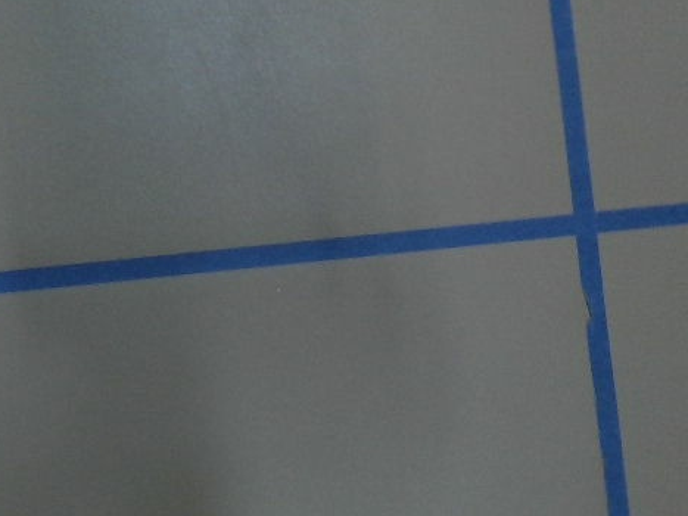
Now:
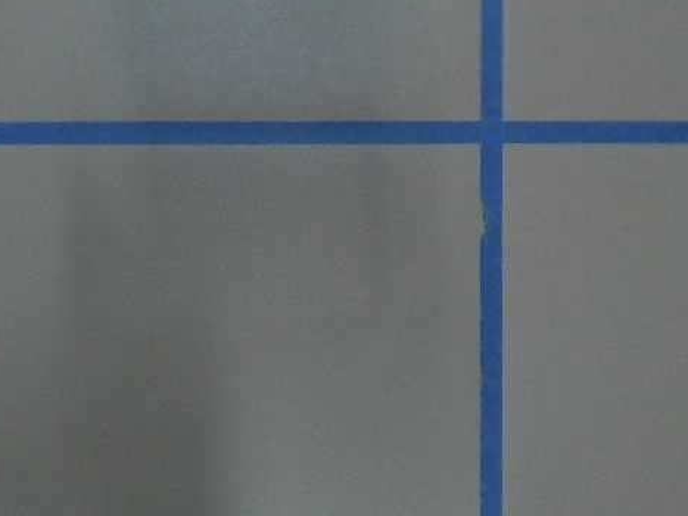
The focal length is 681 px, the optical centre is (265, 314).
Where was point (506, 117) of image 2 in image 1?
[597, 208]
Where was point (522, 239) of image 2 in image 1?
[626, 323]
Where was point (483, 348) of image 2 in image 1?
[602, 433]
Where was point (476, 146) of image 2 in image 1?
[572, 238]
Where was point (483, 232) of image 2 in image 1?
[588, 319]
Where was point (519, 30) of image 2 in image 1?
[598, 124]
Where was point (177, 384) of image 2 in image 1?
[308, 499]
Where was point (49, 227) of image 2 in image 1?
[169, 358]
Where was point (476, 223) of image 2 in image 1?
[580, 312]
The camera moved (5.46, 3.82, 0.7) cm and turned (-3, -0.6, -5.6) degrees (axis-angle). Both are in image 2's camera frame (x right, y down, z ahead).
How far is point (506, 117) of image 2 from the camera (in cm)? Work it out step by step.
Match in image 1: (597, 208)
Lens distortion: small
Without the rotation = (597, 208) rotated by (3, 0.6, 5.6) degrees = (619, 204)
Parallax in x = 619 - 506 = 113 px
Pixels from centre = 619 - 265 = 354 px
Depth = (focal length × move right - pixels from centre × move ahead) / parallax = (681 × 5.46 - 354 × 0.7) / 113 = (3718.26 - 247.8) / 113 = 3470.46 / 113 = 30.7 cm
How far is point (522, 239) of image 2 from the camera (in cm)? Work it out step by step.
Match in image 1: (626, 323)
Lens distortion: small
Without the rotation = (626, 323) rotated by (3, 0.6, 5.6) degrees = (634, 323)
Parallax in x = 634 - 522 = 112 px
Pixels from centre = 634 - 265 = 369 px
Depth = (focal length × move right - pixels from centre × move ahead) / parallax = (681 × 5.46 - 369 × 0.7) / 112 = (3718.26 - 258.3) / 112 = 3459.96 / 112 = 30.9 cm
